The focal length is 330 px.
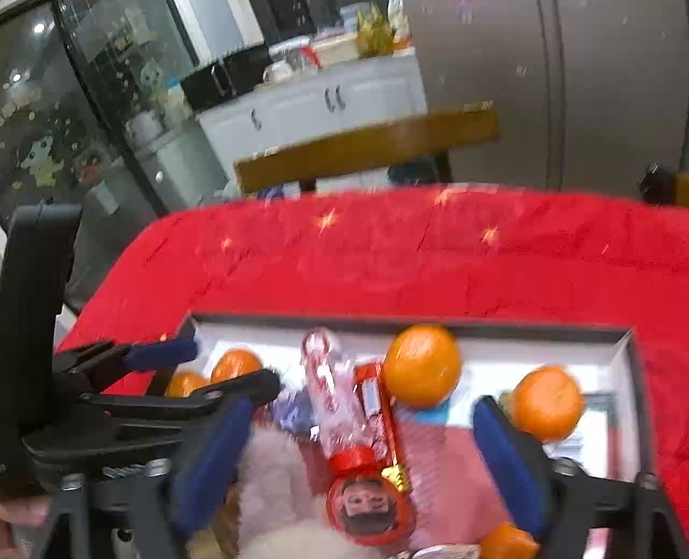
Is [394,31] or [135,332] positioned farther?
[394,31]

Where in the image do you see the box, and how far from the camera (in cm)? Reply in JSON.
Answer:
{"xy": [415, 322], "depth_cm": 18.0}

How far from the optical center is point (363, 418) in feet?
0.528

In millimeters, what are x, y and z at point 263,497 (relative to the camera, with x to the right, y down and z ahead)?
(-33, 83, 105)

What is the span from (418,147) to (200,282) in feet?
1.478

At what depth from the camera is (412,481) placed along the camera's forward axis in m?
0.146

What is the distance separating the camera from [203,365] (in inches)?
9.93

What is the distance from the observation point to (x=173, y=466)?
2.68 inches

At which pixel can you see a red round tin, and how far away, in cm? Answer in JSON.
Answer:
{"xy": [370, 505], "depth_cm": 12.6}

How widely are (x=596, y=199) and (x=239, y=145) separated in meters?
1.875

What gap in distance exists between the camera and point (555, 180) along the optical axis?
0.912m

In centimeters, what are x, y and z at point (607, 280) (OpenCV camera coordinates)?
(20.3, -0.5, 19.7)

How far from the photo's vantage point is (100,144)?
1265 millimetres

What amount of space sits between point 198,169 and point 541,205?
2.154m

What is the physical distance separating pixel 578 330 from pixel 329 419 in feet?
0.470

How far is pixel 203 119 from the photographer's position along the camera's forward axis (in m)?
1.684

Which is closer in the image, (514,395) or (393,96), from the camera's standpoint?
(514,395)

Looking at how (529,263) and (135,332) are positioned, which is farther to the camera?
(135,332)

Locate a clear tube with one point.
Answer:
(330,392)

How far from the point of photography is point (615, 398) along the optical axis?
13.1cm
